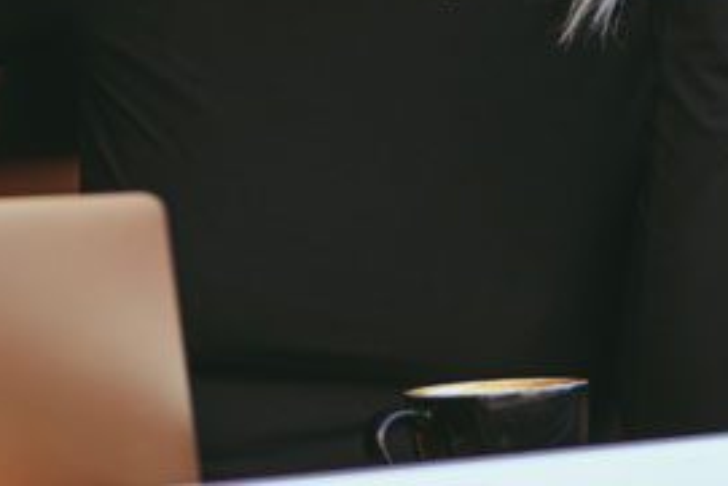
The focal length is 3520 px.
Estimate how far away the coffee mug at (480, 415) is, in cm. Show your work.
Endpoints: (373, 428), (589, 407)
True span ≈ 10.4 cm
Span in pixels = √((589 − 373)² + (428 − 407)²) = 217 px
Depth = focal length × true span ÷ span in pixels = 3520 × 10.4 ÷ 217 = 168.7 cm
